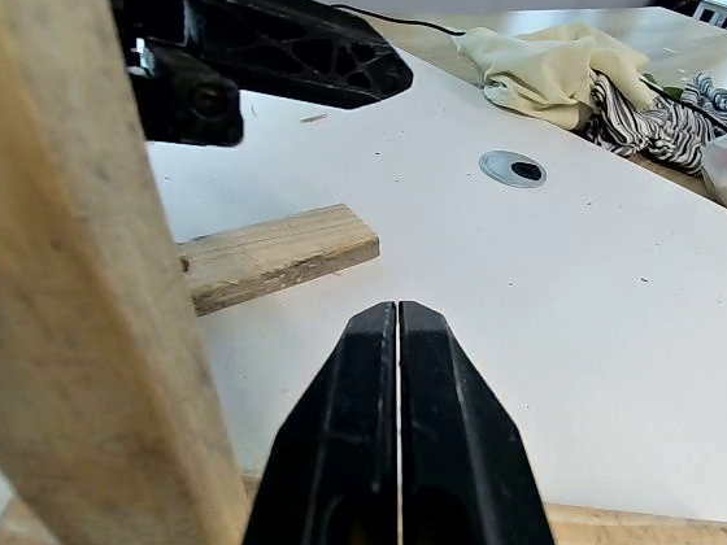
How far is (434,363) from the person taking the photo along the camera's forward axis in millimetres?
68

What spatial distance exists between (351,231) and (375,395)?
0.18 metres

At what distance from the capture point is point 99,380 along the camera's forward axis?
0.235ft

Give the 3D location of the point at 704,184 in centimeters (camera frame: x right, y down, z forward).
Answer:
(37.1, -9.6, 41.1)

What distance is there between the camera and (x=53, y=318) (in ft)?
0.22

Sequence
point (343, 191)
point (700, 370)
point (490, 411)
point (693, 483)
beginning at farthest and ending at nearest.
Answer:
point (343, 191)
point (700, 370)
point (693, 483)
point (490, 411)

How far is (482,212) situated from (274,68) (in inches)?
8.38

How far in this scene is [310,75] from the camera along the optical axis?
13.9cm

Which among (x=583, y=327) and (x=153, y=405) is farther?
(x=583, y=327)

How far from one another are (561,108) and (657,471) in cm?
38.5

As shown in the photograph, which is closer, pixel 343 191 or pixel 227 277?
pixel 227 277

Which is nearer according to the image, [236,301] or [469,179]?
[236,301]

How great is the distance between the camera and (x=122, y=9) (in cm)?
11.4

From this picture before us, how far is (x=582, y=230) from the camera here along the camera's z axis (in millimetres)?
302

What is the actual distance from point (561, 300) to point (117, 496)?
237 mm

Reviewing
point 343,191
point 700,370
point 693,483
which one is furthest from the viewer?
point 343,191

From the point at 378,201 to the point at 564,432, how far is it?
198 millimetres

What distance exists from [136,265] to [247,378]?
124 millimetres

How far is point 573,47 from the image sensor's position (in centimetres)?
41.9

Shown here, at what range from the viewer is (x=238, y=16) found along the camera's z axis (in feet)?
0.40

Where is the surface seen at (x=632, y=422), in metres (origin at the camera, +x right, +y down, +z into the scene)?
(0.131, 0.073, 0.179)

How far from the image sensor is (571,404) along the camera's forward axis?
0.18 metres

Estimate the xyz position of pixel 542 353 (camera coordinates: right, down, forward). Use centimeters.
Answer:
(9.7, 4.4, 20.6)
